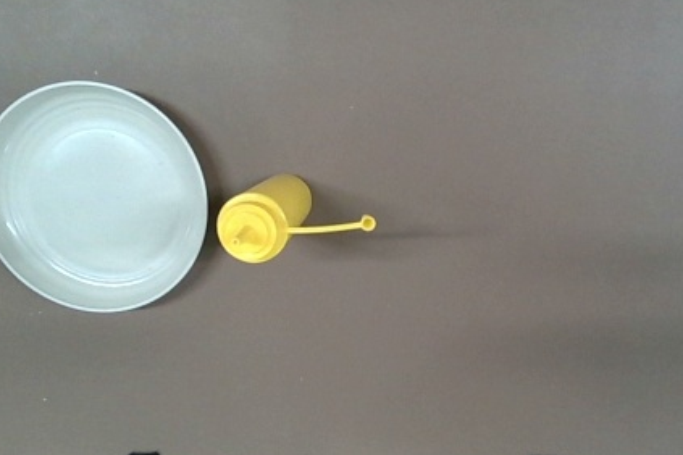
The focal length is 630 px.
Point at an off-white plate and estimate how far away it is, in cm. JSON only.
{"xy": [91, 199], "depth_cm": 54.5}
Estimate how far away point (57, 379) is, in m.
0.59
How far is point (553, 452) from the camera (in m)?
0.60
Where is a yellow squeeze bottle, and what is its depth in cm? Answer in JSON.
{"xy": [260, 220], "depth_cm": 40.3}
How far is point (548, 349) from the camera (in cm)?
57.9
